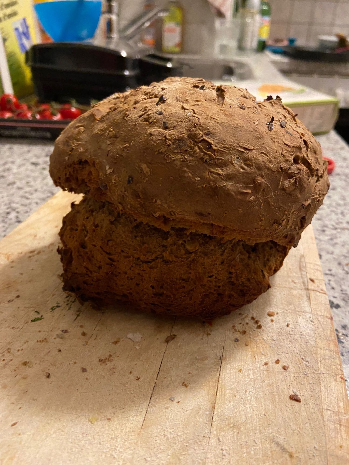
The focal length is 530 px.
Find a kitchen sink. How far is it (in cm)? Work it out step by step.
Position in the image: (194, 68)
Edge pixels: (140, 66), (251, 70)
Span in pixels = √((251 - 140)² + (70 - 66)²) = 111 px
Physical span ≈ 28.0 cm
Distance from the camera = focal length × physical span / span in pixels = 530 × 28.0 / 111 = 133.7 cm
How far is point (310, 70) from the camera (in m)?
1.524
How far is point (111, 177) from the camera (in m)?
0.616
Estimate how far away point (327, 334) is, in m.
0.651
